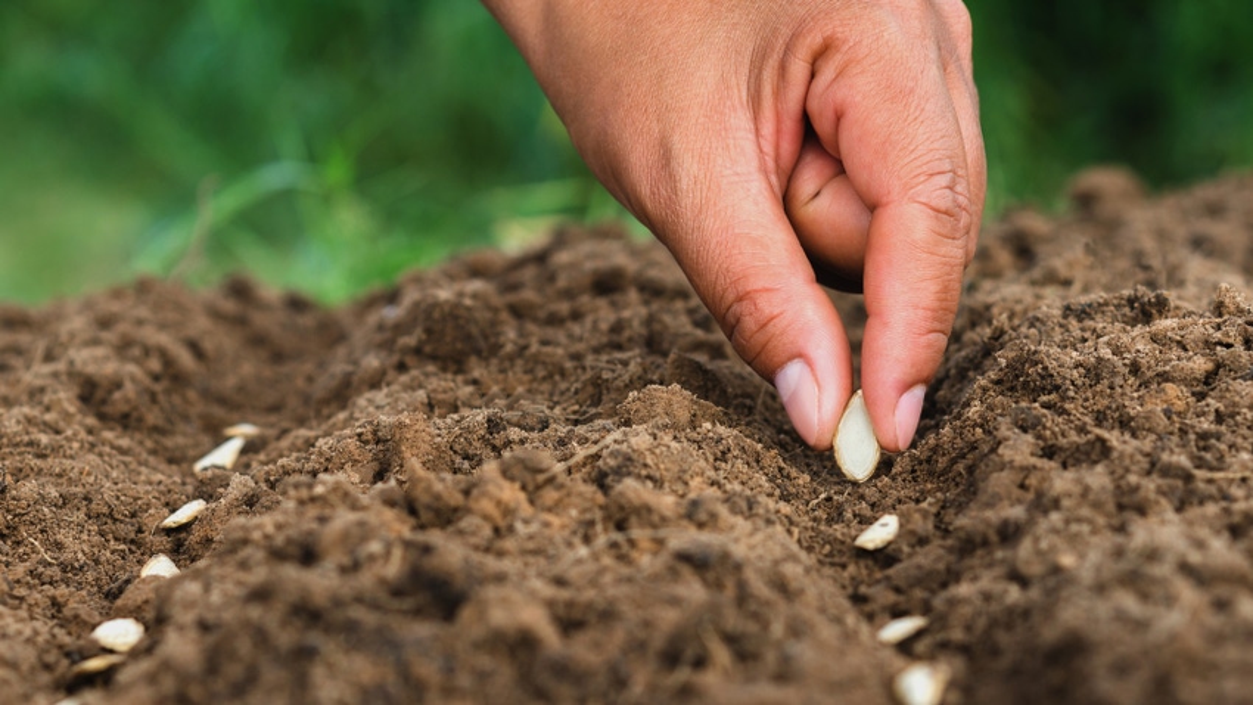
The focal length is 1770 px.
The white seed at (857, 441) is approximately 0.008 meters in width.
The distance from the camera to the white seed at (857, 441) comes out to 0.321 meters.
